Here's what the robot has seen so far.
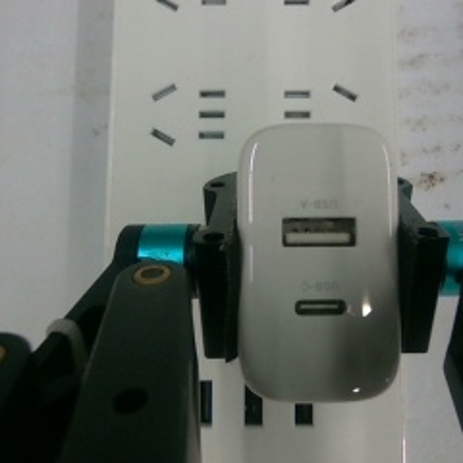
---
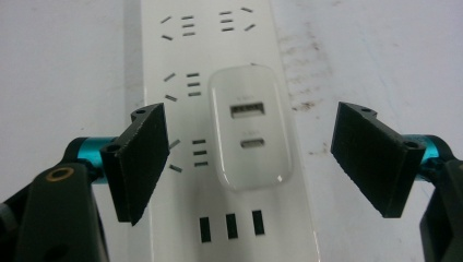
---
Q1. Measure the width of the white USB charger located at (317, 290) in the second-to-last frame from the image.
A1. 3.4cm.

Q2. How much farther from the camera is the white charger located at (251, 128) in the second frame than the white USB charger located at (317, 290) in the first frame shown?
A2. 4.8cm.

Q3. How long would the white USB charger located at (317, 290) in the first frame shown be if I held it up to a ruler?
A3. 6.0cm.

